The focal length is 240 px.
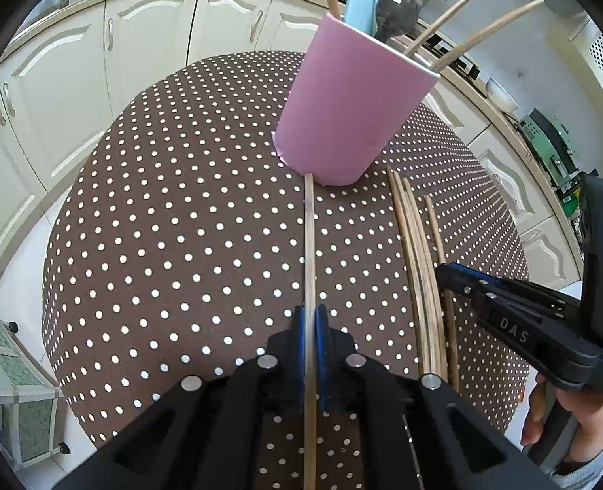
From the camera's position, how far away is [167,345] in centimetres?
9.4

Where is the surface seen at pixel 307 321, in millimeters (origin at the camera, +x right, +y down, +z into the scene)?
(3, 38, 118)

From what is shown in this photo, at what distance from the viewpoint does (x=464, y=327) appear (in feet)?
0.537

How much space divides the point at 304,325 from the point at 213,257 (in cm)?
5.8

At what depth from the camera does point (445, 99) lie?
19.97 inches

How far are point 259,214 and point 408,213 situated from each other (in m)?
0.120

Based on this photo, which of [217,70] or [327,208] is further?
[217,70]

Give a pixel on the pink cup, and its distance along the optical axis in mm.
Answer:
[350,106], 108 mm

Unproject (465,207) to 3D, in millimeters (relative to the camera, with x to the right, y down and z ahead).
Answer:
(195, -46, 241)

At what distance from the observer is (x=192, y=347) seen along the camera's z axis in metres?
0.098

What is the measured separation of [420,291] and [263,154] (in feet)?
0.487

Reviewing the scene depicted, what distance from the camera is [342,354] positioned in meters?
0.086

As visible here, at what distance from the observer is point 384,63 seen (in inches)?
3.24

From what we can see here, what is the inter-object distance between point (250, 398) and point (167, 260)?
8.2cm

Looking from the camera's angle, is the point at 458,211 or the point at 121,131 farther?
the point at 458,211

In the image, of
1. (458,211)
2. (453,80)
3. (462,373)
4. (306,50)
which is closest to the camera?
(462,373)

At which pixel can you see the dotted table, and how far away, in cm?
[178, 232], 11.9 cm

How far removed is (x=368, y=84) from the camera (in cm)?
9.4

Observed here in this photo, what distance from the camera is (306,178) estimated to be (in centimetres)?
15.7

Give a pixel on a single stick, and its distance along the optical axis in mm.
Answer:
[309,240], 139 mm
